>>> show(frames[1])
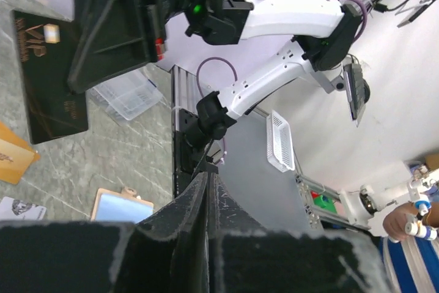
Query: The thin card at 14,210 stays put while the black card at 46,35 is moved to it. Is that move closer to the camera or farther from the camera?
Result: farther
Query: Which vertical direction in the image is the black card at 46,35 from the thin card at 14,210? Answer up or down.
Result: up
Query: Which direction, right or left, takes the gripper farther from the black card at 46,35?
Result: right
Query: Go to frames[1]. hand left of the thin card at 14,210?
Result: no
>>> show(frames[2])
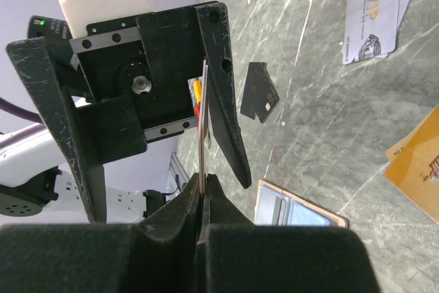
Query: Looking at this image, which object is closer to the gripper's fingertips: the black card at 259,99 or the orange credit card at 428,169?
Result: the orange credit card
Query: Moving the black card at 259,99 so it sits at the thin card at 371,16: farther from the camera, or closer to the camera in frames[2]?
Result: closer
